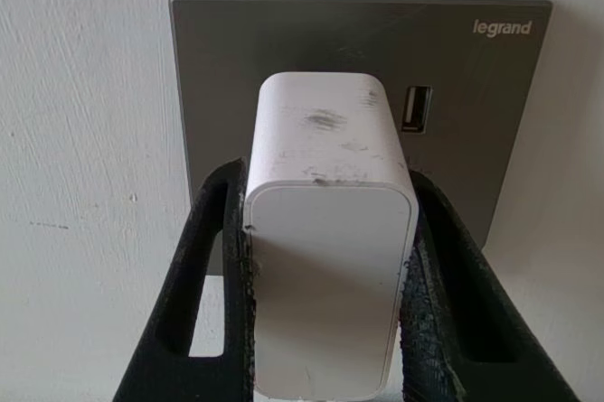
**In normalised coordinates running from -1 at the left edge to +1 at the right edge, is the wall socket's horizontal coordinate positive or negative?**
positive

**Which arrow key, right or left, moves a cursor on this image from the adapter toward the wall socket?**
right

